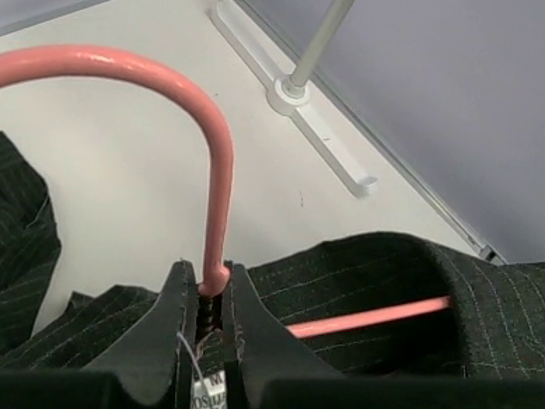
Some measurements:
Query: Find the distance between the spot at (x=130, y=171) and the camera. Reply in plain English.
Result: The spot at (x=130, y=171) sits 65.2cm from the camera.
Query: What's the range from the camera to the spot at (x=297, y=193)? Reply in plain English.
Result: The range from the camera to the spot at (x=297, y=193) is 73.5cm.
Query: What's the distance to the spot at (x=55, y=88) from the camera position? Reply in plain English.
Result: The distance between the lens and the spot at (x=55, y=88) is 66.8cm.
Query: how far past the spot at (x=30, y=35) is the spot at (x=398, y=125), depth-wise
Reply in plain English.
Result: The depth of the spot at (x=398, y=125) minus the depth of the spot at (x=30, y=35) comes out to 19.9cm.
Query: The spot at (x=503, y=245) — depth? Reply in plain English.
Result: From the lens, the spot at (x=503, y=245) is about 87.1cm away.
